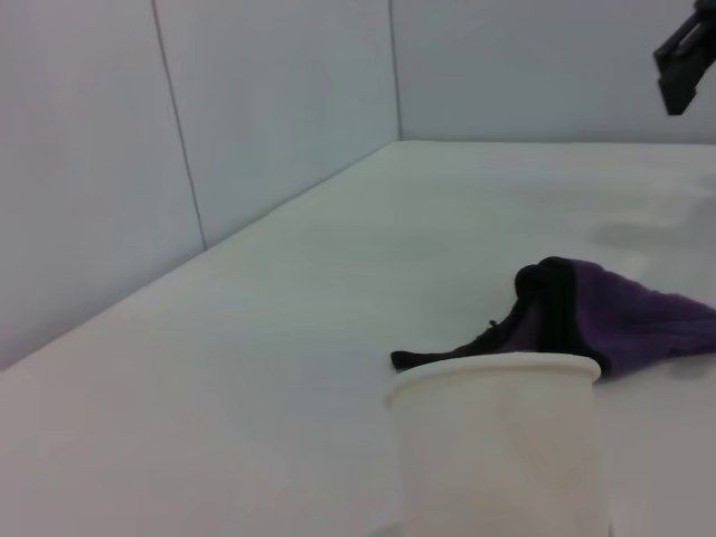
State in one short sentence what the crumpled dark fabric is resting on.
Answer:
The crumpled dark fabric is resting on a white surface.
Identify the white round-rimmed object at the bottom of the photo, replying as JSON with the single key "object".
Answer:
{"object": "cup"}
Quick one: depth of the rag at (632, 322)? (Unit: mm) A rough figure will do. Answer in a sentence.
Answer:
It's roughly 375 millimeters from the lens.
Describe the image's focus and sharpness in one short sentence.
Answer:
The image is somewhat soft and slightly blurry overall.
